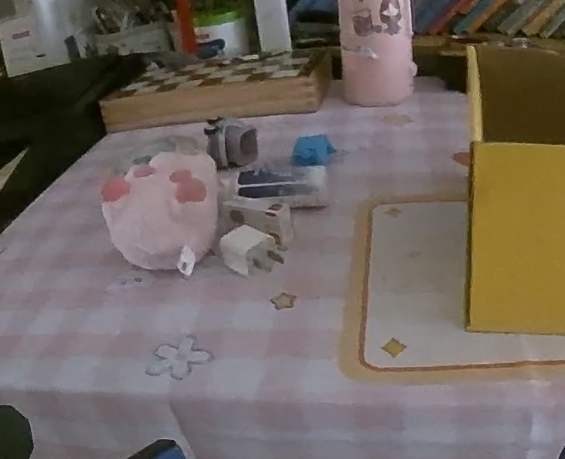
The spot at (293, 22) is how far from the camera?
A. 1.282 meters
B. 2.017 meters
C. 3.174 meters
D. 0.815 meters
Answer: D
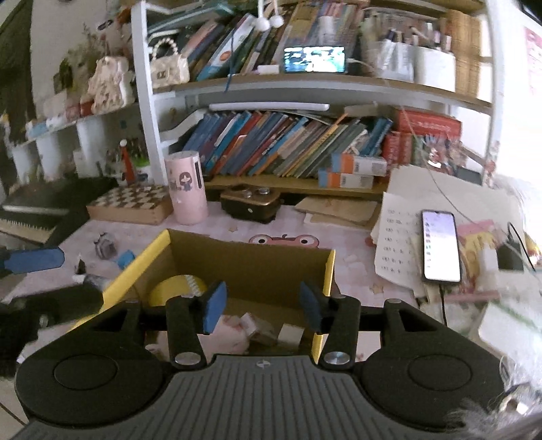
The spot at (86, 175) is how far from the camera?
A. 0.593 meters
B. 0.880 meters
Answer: B
